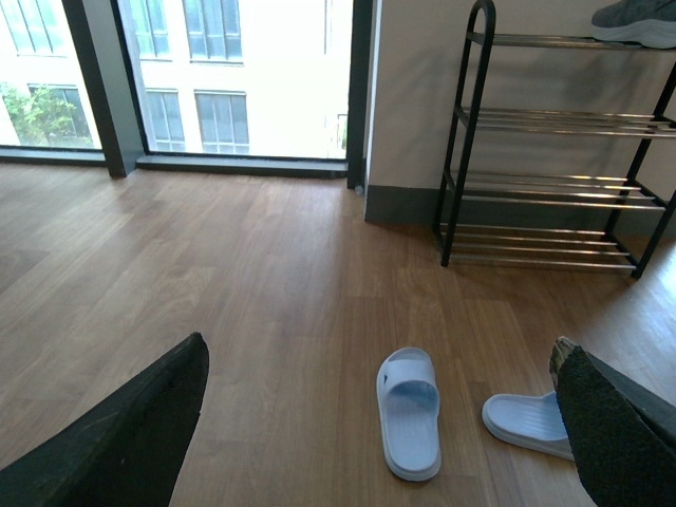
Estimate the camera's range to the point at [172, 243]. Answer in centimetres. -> The estimated depth of the point at [172, 243] from the camera is 115.3 centimetres.
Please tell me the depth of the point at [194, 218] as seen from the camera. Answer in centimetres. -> The point at [194, 218] lies at roughly 128.5 centimetres from the camera.
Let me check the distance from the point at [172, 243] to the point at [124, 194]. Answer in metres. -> Going straight from the point at [172, 243] to the point at [124, 194] covers 0.432 metres.
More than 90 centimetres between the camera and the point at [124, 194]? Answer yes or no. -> Yes.
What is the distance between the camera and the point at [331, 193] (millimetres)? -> From where the picture was taken, the point at [331, 193] is about 1450 millimetres away.
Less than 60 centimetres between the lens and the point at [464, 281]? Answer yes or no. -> No.
